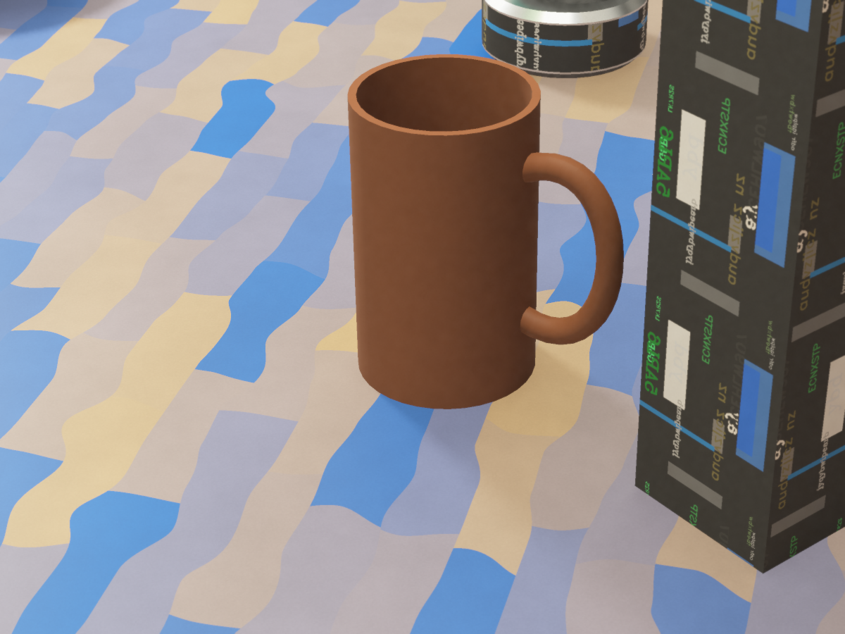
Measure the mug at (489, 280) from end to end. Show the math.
Actual span ≈ 12.6 cm
Opposite edges: (480, 57), (494, 401)
Apparent span = √((494 - 480)² + (401 - 57)²) = 344 px
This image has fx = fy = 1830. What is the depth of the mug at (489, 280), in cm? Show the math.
Depth = focal length · actual span / apparent span = 1830 · 12.6 / 344 = 67.0 cm
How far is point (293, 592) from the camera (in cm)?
58.5
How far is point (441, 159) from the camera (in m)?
0.618
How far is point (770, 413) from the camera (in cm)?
55.9
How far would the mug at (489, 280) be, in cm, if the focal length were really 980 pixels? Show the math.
Depth = focal length · actual span / apparent span = 980 · 12.6 / 344 = 35.9 cm
